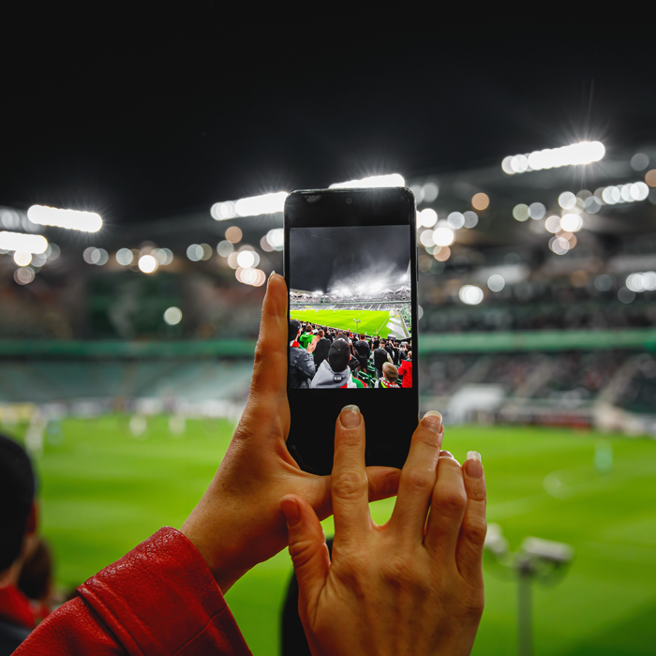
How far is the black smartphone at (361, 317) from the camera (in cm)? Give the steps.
Edges: (323, 188), (329, 473)
Physical span parallel to the image plane: about 15.0 cm
Apparent span = sqrt((329 - 323)^2 + (473 - 188)^2) = 285 px
Focal length: about 710 px
Depth = focal length * physical span / apparent span = 710 * 15.0 / 285 = 37.4 cm
